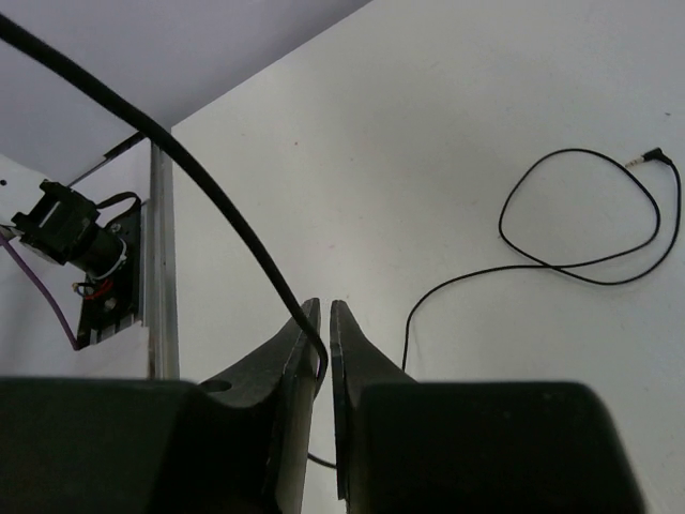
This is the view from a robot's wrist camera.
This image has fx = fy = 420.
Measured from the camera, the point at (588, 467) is 0.031 m away.
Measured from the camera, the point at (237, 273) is 0.489 m away.
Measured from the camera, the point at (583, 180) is 0.367 m away.
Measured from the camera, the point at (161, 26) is 0.675 m away.
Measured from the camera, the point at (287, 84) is 0.674 m away.
